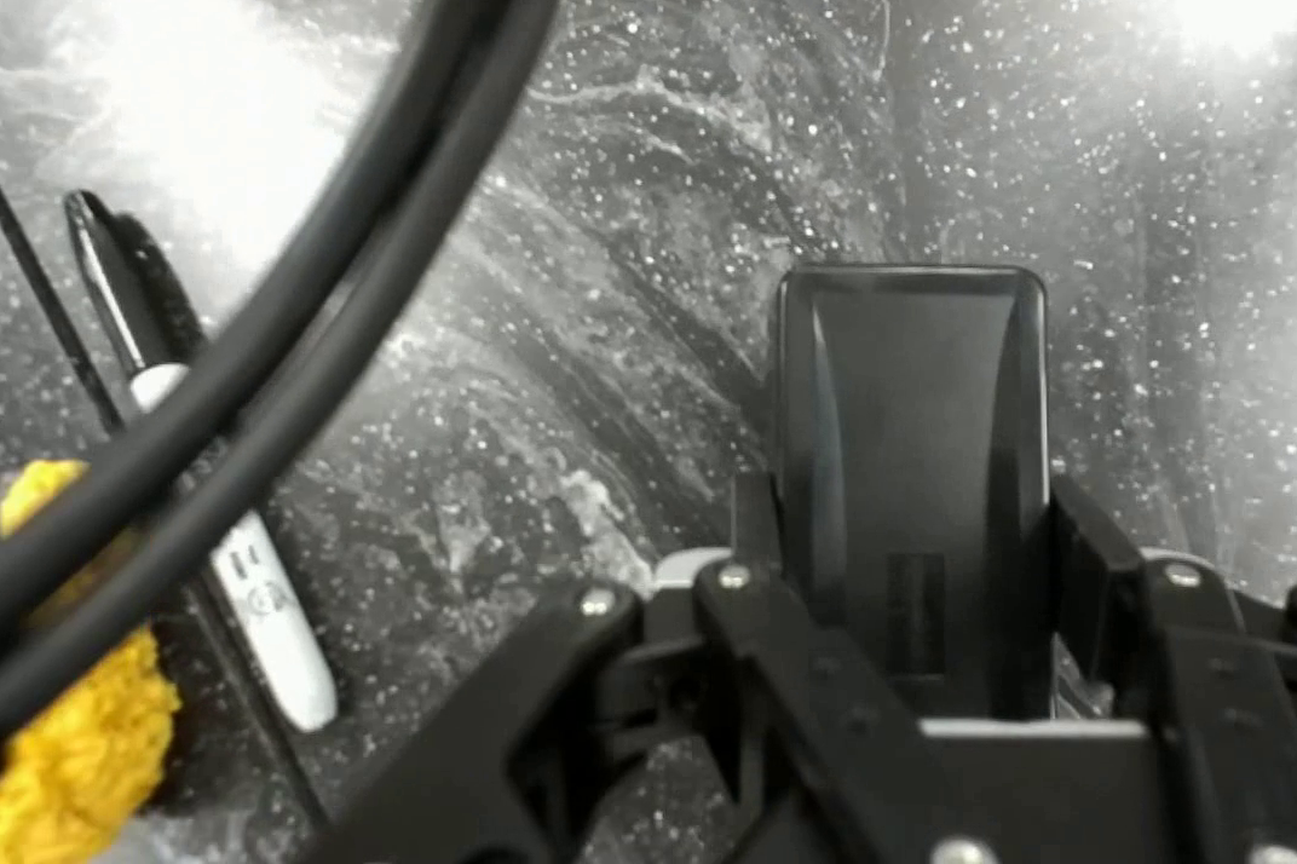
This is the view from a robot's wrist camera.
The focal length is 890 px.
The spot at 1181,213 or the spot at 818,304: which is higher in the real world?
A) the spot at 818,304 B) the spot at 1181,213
A
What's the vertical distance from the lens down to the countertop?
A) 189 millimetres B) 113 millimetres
A
